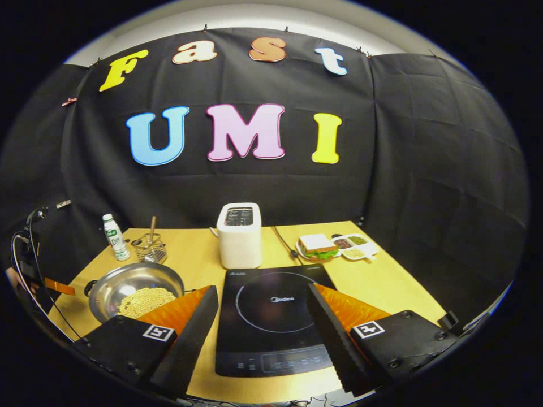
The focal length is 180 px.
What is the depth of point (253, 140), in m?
0.80
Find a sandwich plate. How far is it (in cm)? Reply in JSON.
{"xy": [318, 246], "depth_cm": 56.9}
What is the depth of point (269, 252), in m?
0.63
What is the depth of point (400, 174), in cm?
76.1
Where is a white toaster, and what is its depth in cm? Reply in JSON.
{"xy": [240, 234], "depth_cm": 48.4}
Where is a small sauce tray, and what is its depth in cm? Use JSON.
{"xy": [355, 246], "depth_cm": 59.6}
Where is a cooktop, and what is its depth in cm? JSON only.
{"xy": [271, 317], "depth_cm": 30.3}
